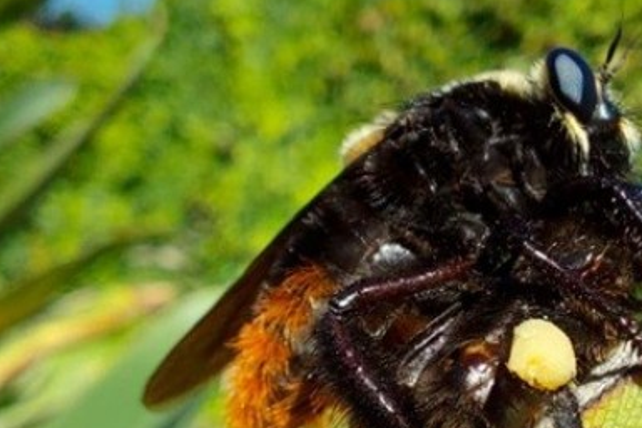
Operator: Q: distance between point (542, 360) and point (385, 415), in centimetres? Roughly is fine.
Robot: 1 cm
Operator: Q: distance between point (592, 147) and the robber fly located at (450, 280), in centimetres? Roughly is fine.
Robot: 1 cm
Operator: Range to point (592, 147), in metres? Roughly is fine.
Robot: 0.11 m
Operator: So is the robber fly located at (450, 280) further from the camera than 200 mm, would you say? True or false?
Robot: false
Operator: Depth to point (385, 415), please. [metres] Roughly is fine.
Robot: 0.10 m
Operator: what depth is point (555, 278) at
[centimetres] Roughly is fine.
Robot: 10 cm
